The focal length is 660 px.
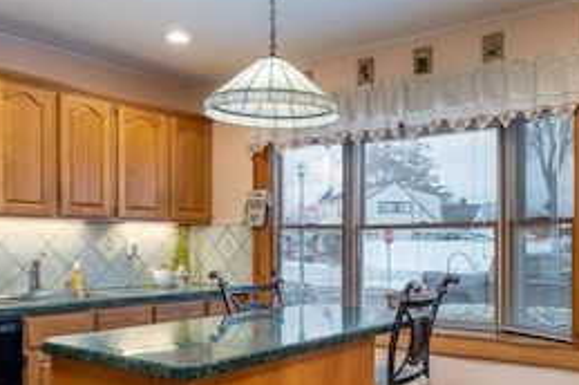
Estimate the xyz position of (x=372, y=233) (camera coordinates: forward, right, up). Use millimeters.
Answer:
(4127, 527, -271)

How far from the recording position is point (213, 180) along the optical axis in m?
4.91

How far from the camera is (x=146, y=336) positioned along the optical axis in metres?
2.11

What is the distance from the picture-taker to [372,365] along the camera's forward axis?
2.39m

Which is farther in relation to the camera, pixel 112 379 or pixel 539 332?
pixel 539 332

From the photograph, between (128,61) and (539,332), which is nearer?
(539,332)

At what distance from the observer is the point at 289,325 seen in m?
2.36

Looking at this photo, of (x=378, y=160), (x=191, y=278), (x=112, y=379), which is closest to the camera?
(x=112, y=379)

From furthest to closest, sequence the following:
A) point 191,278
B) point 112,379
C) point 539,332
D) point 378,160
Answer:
1. point 191,278
2. point 378,160
3. point 539,332
4. point 112,379

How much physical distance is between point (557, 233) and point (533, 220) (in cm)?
15

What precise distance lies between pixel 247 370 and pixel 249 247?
2835mm

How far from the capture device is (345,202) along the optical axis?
423 cm

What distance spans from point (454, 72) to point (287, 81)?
65.8 inches

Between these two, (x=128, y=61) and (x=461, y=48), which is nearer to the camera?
(x=461, y=48)

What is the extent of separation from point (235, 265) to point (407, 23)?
6.77 feet

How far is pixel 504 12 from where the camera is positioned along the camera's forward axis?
3.53 meters

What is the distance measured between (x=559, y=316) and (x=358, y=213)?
1.39 meters

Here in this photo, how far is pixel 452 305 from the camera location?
375 cm

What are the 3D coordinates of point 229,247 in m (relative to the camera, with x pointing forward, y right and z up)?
(4.78, -0.43, -0.41)

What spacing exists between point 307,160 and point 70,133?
1.50 m

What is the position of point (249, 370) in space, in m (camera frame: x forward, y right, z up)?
(1.85, -0.11, -0.51)

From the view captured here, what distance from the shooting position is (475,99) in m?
3.60

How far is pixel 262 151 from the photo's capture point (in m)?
4.60
